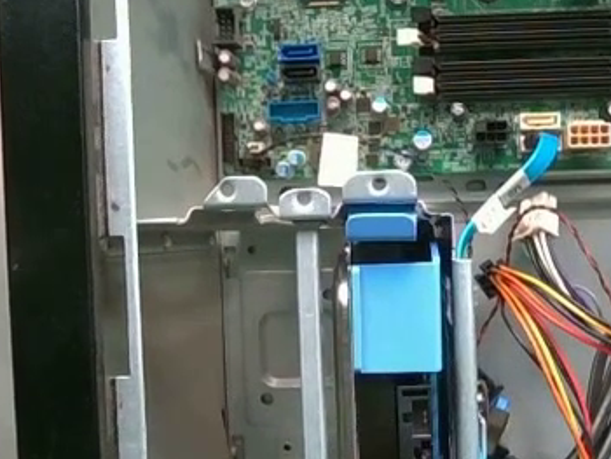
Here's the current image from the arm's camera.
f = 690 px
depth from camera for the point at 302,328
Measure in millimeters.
170 mm

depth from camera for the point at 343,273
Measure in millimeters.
173 mm

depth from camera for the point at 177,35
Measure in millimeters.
271 mm

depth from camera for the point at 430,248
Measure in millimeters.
164 mm

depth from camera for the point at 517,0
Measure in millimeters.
293 mm

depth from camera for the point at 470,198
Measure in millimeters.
306 mm

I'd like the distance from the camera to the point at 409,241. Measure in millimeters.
163 mm

